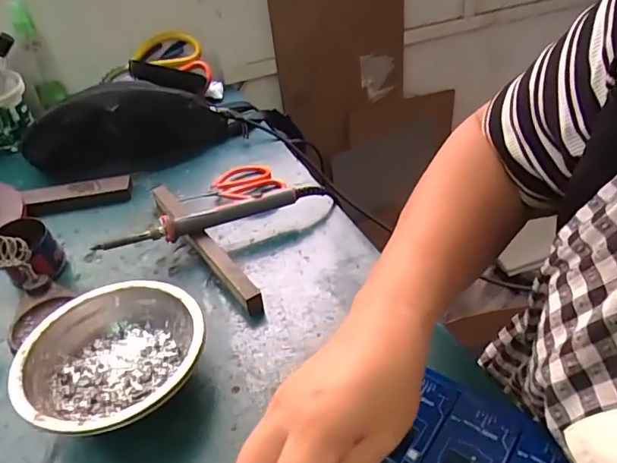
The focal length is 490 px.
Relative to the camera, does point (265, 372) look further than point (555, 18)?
No

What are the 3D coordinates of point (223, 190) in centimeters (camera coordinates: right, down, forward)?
(-9.6, -4.6, 55.1)

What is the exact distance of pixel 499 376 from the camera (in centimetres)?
36.7

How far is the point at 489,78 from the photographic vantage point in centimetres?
97.5

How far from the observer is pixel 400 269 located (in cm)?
29.2

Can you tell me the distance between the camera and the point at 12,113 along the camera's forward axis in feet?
2.15

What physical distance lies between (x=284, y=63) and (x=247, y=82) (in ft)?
0.28

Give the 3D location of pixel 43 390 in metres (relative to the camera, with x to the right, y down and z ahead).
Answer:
(-0.189, 0.113, 0.348)

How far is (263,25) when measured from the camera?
2.630 feet

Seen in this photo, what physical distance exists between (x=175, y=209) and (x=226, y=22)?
382 mm

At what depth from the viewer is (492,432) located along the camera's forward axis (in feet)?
0.99

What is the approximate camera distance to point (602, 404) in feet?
0.72

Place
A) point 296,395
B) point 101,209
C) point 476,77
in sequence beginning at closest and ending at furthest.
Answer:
point 296,395 → point 101,209 → point 476,77

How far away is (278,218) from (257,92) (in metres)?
0.40

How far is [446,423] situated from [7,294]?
0.41 metres

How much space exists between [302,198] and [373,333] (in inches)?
10.87

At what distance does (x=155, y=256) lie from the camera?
19.39 inches

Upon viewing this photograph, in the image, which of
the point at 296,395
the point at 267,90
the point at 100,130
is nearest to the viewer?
the point at 296,395

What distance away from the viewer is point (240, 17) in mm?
758

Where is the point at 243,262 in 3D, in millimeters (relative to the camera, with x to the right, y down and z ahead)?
(-64, 30, 481)

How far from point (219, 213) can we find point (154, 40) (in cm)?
37.4

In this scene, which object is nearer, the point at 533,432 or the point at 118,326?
the point at 533,432

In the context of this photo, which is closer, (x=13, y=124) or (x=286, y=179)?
(x=286, y=179)
